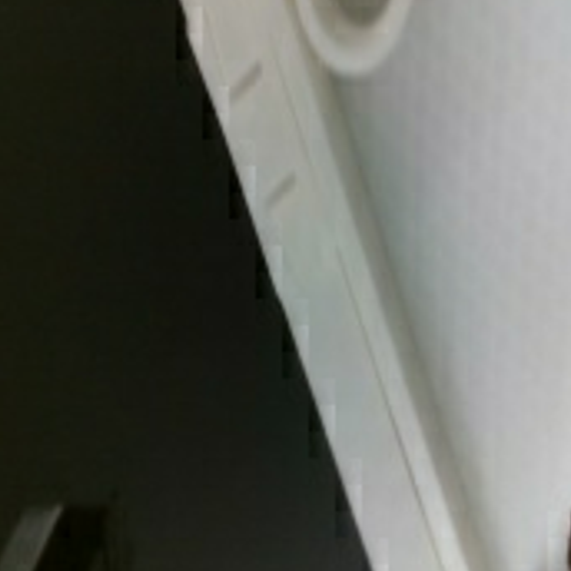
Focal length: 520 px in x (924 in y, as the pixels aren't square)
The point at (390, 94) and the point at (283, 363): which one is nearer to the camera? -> the point at (390, 94)
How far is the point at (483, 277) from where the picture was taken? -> The point at (483, 277) sits about 0.176 m away.
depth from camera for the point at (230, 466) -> Close to 0.223 m.
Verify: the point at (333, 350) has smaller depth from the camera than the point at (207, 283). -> yes
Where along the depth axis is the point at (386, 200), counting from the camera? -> Somewhere near 0.180 m.
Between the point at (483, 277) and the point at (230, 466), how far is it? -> roughly 0.111 m
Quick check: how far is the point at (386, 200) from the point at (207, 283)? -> Around 0.073 m.
